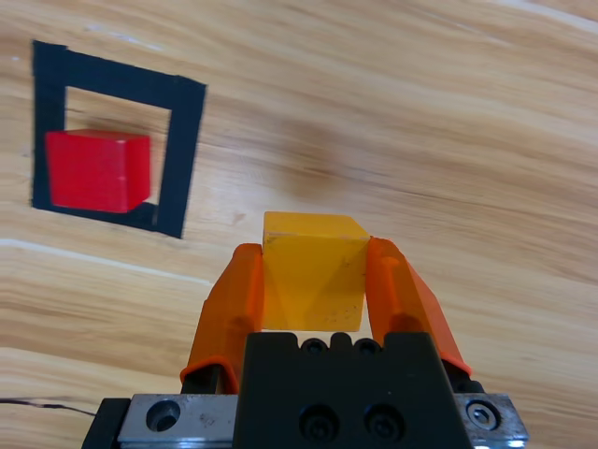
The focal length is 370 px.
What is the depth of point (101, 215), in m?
0.246
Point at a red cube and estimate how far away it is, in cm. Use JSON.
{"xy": [98, 168], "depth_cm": 19.5}
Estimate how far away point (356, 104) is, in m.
0.226
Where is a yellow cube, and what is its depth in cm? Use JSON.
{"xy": [314, 252], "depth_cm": 13.8}
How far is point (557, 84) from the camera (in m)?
0.223
